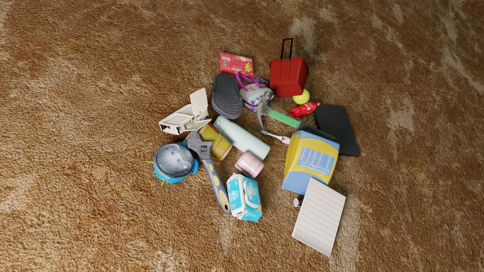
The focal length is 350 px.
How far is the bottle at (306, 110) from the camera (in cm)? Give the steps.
Opposite edges: (289, 115), (320, 103)
True span across the line of sight ≈ 13.0 cm
Span in the image = √((320 - 289)² + (115 - 103)²) = 33 px
Depth = focal length × true span / span in the image = 350 × 13.0 / 33 = 137.9 cm
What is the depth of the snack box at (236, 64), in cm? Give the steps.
Opposite edges: (219, 61), (253, 68)
True span across the line of sight ≈ 13.5 cm
Span in the image = √((253 - 219)² + (68 - 61)²) = 35 px
Depth = focal length × true span / span in the image = 350 × 13.5 / 35 = 135.0 cm
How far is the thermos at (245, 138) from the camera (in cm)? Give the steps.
Opposite edges: (215, 121), (266, 155)
True span across the line of sight ≈ 20.9 cm
Span in the image = √((266 - 215)² + (155 - 121)²) = 61 px
Depth = focal length × true span / span in the image = 350 × 20.9 / 61 = 119.9 cm
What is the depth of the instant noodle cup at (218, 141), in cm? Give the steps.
Opposite edges: (201, 128), (226, 155)
True span across the line of sight ≈ 11.8 cm
Span in the image = √((226 - 201)² + (155 - 128)²) = 37 px
Depth = focal length × true span / span in the image = 350 × 11.8 / 37 = 111.6 cm
